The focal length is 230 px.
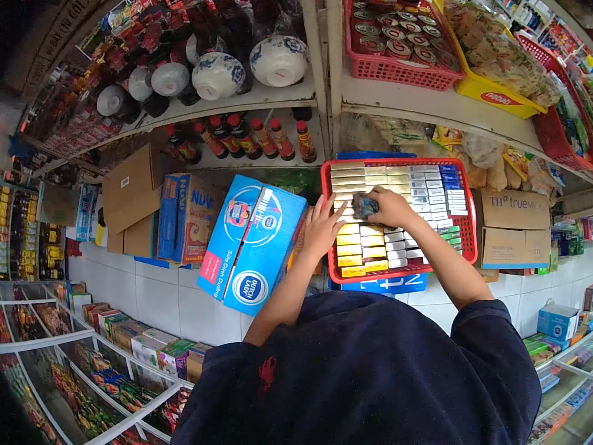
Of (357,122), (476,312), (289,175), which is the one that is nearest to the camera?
(476,312)

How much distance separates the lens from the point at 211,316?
1.307 meters

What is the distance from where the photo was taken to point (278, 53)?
30.2cm

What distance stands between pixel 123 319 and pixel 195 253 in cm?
140.3

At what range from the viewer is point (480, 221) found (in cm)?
65.8

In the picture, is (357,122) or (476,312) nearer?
(476,312)

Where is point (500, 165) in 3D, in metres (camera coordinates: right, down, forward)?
(0.795, -0.232, 0.606)

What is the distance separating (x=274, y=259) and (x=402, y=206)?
1.380 ft

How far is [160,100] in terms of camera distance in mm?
461

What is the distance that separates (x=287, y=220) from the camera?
0.702m

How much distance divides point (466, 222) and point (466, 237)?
1.64 inches

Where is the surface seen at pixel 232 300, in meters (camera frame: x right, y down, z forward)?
(-0.210, 0.247, 0.684)

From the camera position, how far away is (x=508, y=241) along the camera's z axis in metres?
0.606

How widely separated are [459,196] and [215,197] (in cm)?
87.4

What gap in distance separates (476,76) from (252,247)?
743 mm

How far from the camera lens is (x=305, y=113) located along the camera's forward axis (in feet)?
2.587

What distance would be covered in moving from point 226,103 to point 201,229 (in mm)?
421

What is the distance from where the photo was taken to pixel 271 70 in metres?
0.324

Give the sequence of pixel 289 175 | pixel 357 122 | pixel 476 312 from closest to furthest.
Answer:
pixel 476 312, pixel 357 122, pixel 289 175

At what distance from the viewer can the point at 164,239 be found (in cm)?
67.3

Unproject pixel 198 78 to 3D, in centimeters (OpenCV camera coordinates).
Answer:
(-19.2, -26.7, 33.8)
